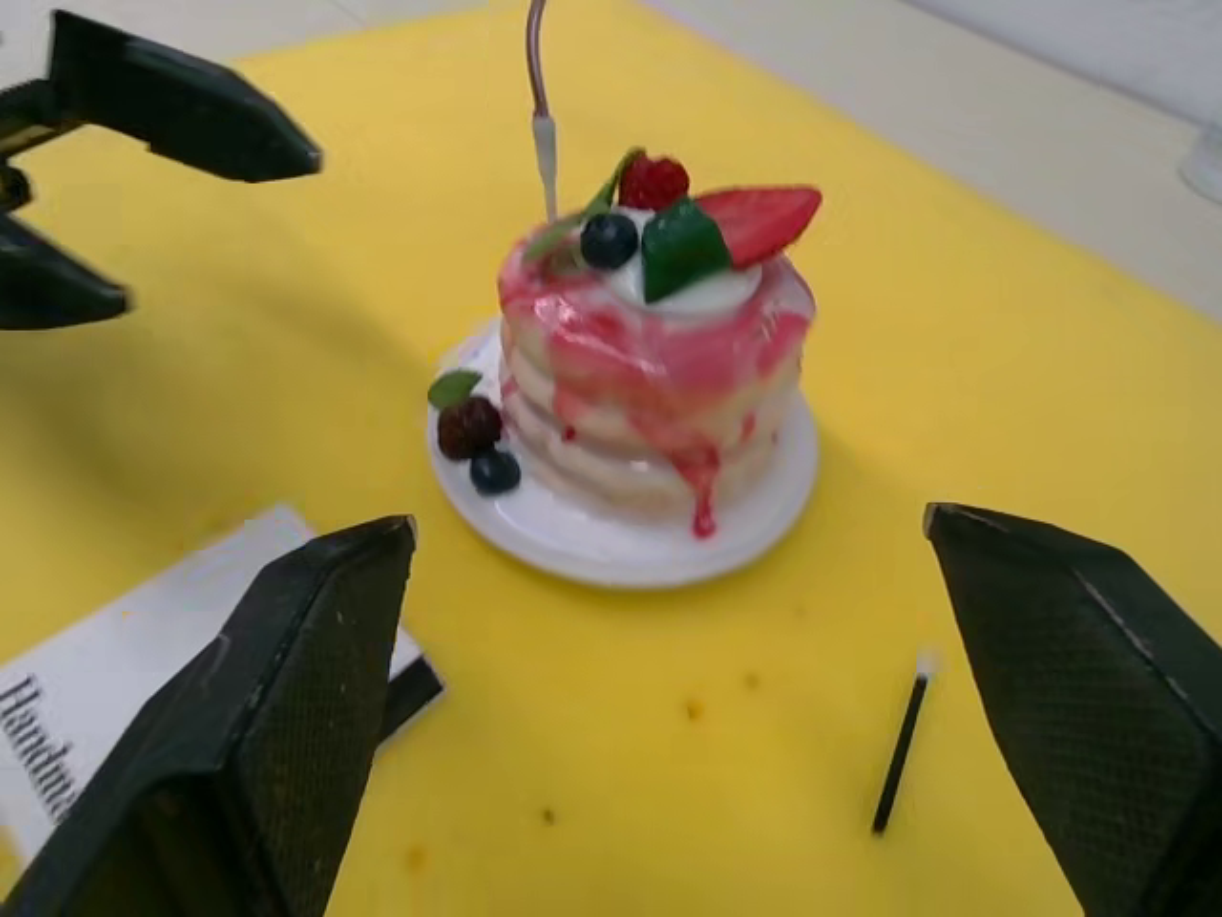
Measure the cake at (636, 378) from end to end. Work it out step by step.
Actual size ≈ 9.0 cm
Edge pixels: (605, 511), (685, 173)
Apparent size = √((685 − 605)² + (511 − 173)²) = 347 px
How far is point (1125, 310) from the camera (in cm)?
32.3
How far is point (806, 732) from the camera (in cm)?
18.4
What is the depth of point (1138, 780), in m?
0.064
